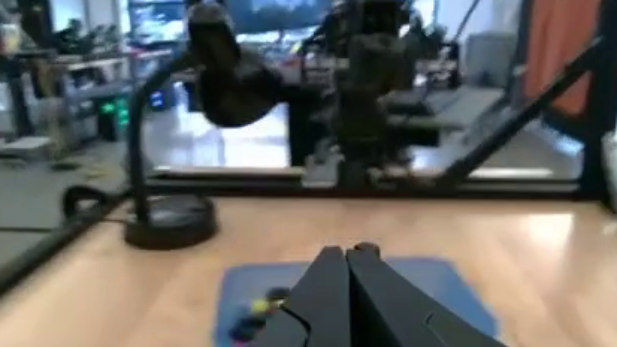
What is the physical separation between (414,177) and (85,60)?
13.370 feet

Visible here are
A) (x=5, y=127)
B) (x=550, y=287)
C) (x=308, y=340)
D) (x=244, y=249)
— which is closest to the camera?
(x=308, y=340)

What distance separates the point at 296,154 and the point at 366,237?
0.470 metres

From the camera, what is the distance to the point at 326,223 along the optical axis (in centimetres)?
67.0

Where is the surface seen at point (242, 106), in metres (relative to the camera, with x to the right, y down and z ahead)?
(-0.090, -0.090, 0.657)

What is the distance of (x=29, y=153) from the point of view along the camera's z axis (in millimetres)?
3827

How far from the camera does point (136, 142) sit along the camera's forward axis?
60.6 centimetres

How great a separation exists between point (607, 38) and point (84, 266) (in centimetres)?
74.3

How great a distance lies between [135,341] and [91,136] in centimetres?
429.5

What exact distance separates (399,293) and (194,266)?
0.507 metres

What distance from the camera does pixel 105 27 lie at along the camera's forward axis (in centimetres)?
452.2

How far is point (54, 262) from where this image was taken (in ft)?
1.885

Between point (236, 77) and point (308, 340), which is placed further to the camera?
point (236, 77)

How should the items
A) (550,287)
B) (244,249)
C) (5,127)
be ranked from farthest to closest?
(5,127), (244,249), (550,287)

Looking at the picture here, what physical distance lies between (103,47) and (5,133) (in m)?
1.150

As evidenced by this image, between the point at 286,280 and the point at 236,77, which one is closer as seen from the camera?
the point at 286,280

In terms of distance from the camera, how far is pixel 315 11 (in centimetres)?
151.1

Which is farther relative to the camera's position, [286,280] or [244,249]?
[244,249]

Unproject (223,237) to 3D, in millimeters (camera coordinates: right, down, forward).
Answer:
(-113, 84, 635)

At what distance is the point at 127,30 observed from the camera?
179.09 inches

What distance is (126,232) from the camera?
2.039ft

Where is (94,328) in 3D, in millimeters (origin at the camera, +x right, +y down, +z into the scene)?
(-200, 145, 444)

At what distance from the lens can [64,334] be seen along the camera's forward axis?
0.434 meters
